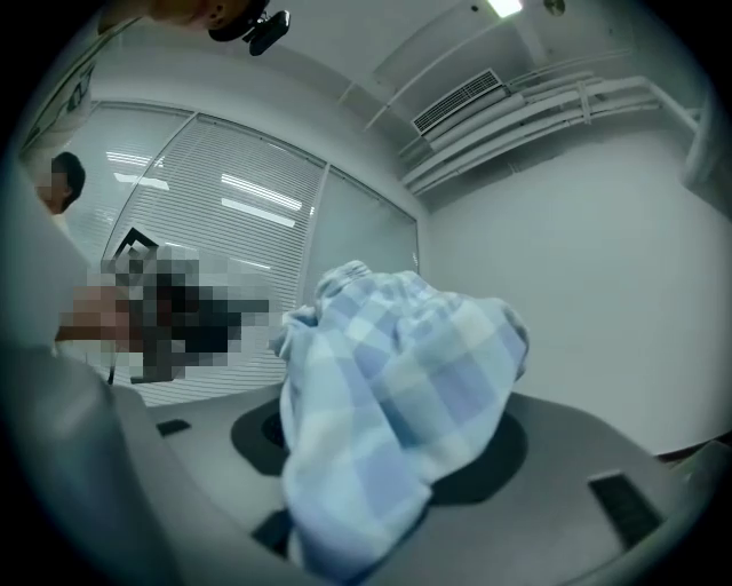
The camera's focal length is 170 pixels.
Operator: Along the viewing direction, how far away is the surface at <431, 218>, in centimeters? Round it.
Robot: About 202 centimeters.
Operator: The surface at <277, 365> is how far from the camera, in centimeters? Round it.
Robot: About 76 centimeters.
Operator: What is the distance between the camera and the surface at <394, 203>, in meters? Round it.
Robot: About 1.60 meters.
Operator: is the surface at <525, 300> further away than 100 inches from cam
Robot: No.
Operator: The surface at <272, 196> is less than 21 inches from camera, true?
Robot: No.
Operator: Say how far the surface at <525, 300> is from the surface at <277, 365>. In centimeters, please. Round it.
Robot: About 173 centimeters.
